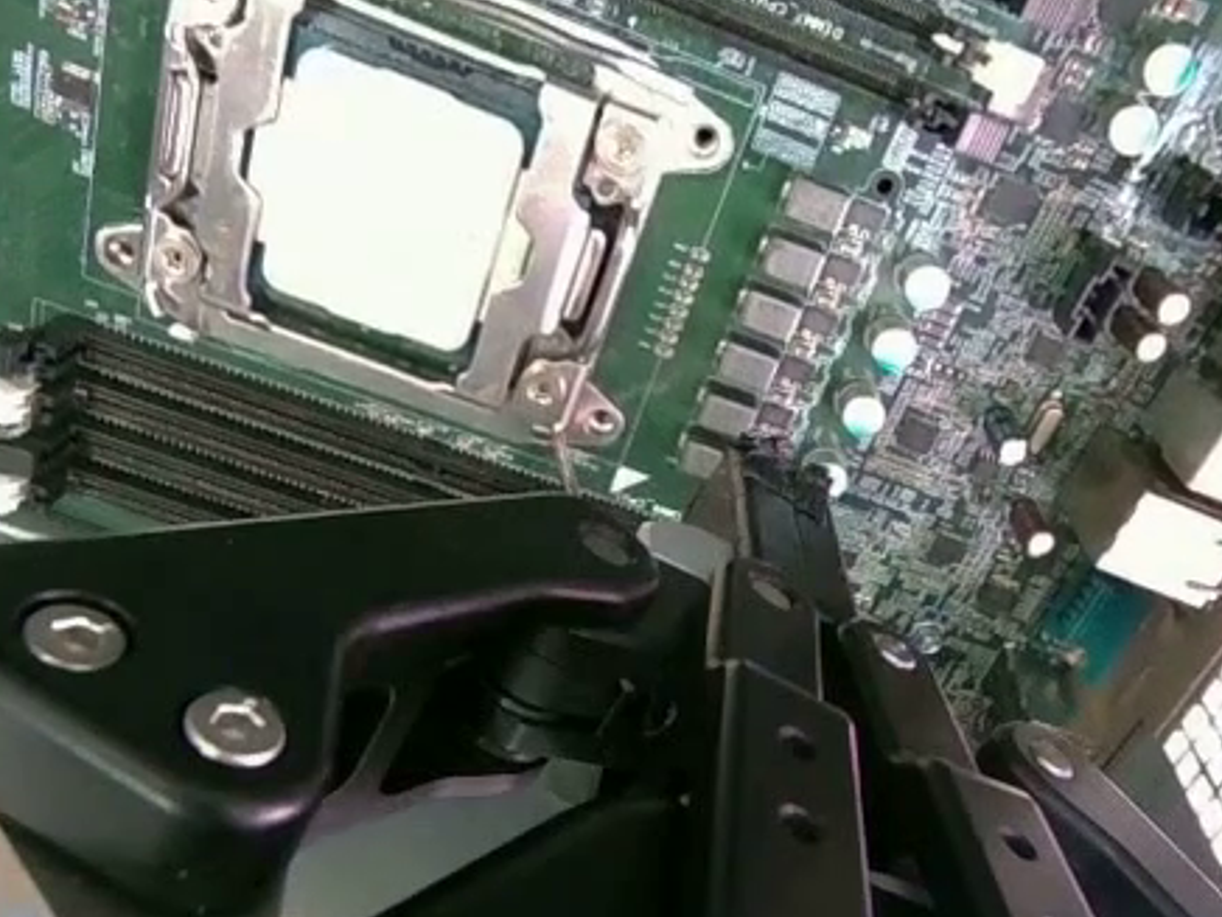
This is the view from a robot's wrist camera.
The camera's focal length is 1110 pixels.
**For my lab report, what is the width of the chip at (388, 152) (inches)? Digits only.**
1.7

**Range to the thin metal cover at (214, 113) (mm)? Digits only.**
184

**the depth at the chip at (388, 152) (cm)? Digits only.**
18.5

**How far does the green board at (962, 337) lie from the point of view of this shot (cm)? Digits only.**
20.5

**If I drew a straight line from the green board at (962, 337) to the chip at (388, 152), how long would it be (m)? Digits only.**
0.107

